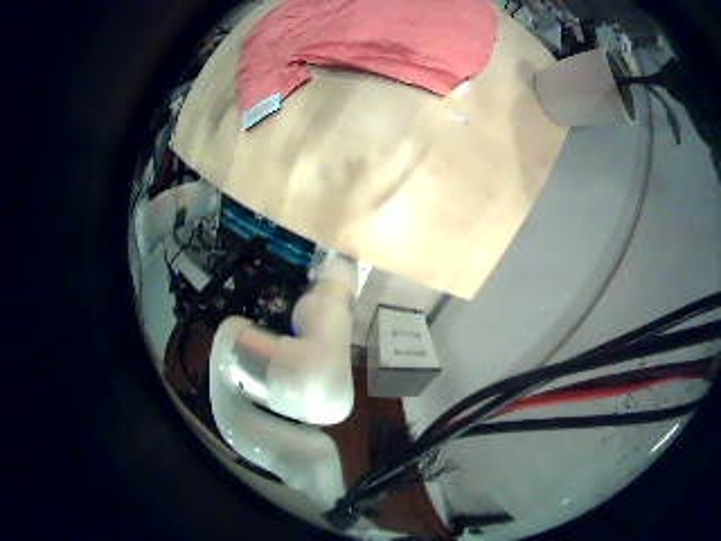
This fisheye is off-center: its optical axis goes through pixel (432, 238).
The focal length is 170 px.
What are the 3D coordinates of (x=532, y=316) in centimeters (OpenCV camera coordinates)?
(46.4, 36.3, 66.7)

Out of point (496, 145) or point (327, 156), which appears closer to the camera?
point (327, 156)

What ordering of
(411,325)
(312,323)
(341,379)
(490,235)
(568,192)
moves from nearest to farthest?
1. (341,379)
2. (312,323)
3. (490,235)
4. (568,192)
5. (411,325)

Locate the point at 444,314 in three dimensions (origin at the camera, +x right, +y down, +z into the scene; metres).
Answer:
(0.093, 0.570, 1.195)

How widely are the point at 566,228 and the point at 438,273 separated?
0.686 meters

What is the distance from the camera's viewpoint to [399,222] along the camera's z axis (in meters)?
0.330

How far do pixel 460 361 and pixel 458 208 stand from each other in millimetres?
1002

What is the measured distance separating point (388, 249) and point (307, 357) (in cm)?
24.7

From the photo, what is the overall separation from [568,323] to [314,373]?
812 mm

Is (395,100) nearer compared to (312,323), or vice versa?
(312,323)

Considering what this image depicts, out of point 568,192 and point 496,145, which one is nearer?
point 496,145

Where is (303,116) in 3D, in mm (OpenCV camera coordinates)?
(-233, -219, 210)

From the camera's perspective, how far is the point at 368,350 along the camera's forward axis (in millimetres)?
1165

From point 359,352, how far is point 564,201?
1.950 m

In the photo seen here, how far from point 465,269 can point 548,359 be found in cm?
60.2

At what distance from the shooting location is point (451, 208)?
0.347 metres

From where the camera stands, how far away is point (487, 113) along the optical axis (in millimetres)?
290

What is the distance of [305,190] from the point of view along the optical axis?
10.28 inches

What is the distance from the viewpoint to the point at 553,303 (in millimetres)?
612

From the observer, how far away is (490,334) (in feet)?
2.687

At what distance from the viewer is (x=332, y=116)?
227 millimetres

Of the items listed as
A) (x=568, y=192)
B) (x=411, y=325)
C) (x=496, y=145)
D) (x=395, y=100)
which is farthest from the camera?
(x=411, y=325)

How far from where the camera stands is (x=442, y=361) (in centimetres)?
101.5
